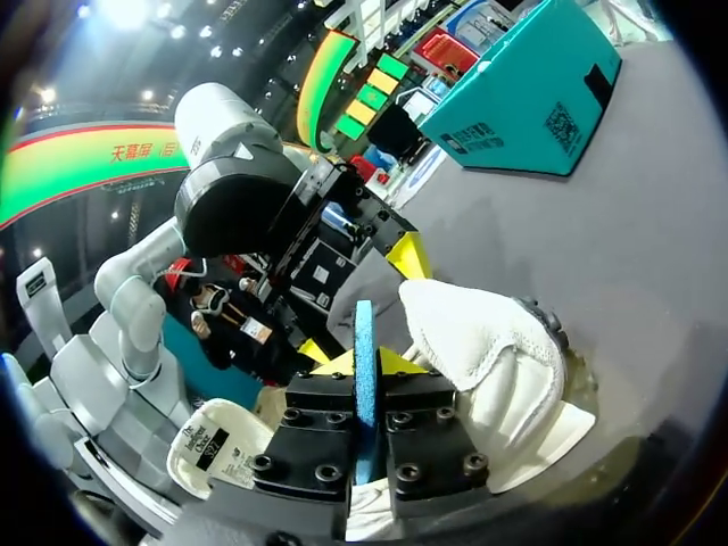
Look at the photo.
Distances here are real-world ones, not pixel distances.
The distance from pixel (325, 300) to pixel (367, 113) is 630 centimetres.
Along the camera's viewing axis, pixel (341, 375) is 9 centimetres out.
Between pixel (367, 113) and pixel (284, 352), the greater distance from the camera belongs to pixel (367, 113).
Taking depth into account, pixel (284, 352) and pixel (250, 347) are 21 centimetres apart.
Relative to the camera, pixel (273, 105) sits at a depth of 582 centimetres.
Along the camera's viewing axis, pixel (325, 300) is 225 centimetres out.
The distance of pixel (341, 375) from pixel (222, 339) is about 144 centimetres.
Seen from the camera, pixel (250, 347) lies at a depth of 123 centimetres.
